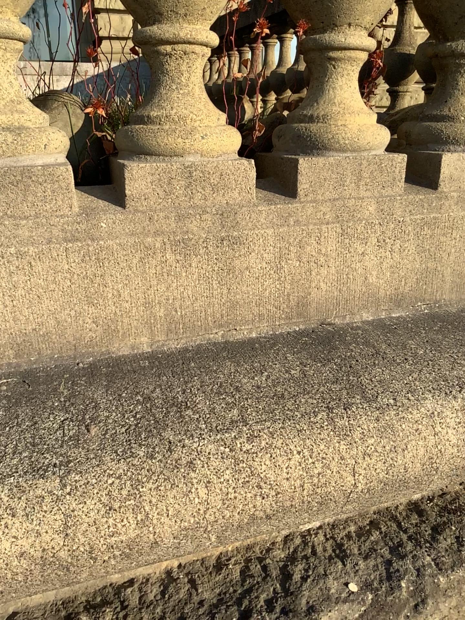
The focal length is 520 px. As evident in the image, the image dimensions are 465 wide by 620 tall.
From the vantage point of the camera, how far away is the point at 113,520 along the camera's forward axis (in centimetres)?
52

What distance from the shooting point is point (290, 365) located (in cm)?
72

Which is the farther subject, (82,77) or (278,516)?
(82,77)

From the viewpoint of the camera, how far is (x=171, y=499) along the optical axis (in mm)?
541

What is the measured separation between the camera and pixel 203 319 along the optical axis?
765mm

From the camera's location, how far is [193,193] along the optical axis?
0.73 m

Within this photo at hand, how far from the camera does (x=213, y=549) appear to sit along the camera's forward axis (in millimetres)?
599

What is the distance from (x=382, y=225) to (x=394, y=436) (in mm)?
345

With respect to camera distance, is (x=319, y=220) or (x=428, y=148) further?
(x=428, y=148)

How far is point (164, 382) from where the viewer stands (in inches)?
26.5

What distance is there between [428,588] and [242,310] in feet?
1.55

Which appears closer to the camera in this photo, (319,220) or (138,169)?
(138,169)

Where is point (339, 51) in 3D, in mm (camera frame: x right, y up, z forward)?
(163, 383, 782)

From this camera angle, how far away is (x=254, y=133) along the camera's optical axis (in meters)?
0.94

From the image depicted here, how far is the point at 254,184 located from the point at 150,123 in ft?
0.64

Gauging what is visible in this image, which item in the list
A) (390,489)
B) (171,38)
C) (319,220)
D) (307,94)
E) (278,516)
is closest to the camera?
(278,516)

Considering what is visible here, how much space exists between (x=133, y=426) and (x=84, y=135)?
0.50 meters

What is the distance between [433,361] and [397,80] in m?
1.89

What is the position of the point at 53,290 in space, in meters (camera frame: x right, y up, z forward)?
(-0.23, 0.02, 0.68)

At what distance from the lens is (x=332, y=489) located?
1.98 ft

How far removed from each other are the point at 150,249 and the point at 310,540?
19.0 inches

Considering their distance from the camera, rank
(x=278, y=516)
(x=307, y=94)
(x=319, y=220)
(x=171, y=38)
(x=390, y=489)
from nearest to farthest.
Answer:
(x=278, y=516), (x=390, y=489), (x=171, y=38), (x=319, y=220), (x=307, y=94)

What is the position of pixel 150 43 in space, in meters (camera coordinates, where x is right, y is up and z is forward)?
(-0.11, 0.36, 0.71)
